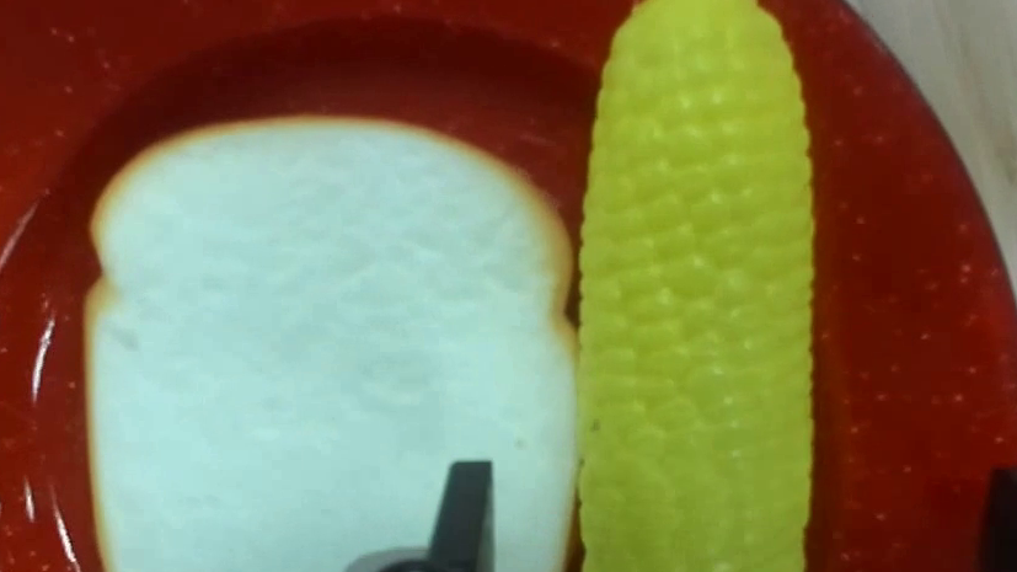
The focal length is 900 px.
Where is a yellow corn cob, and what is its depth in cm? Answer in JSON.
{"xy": [697, 345], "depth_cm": 14.1}
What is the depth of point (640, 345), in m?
0.143
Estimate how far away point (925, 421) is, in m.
0.163
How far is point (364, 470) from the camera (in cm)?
16.4
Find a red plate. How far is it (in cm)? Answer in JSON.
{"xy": [920, 332], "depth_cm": 16.0}
